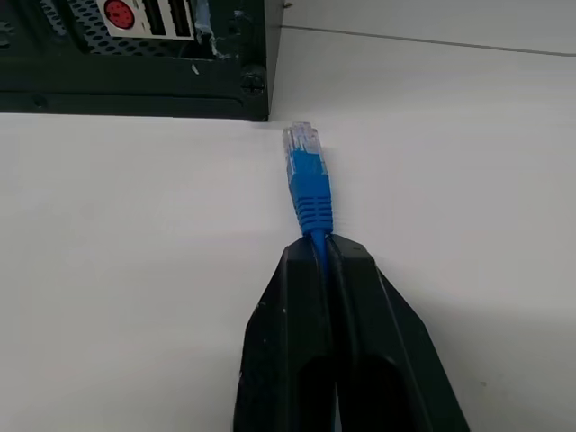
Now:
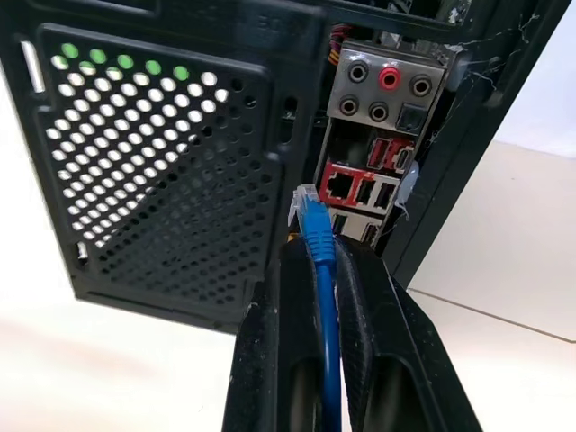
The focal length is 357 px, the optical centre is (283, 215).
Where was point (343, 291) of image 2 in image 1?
on the gripper
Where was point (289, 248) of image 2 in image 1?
on the gripper
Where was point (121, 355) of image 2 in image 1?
out of view
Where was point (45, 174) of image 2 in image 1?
out of view
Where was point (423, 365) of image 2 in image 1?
on the gripper
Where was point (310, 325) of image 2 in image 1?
on the gripper
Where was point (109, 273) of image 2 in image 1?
out of view
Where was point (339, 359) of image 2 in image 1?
on the gripper
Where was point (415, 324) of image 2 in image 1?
on the gripper
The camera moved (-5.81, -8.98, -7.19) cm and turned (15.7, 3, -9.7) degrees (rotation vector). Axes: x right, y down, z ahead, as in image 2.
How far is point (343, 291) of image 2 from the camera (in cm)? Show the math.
In image 1: it moves with the camera, so can't triangulate
Estimated depth: about 7.5 cm
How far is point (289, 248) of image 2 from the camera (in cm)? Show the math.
In image 1: it moves with the camera, so can't triangulate
Estimated depth: about 8.4 cm
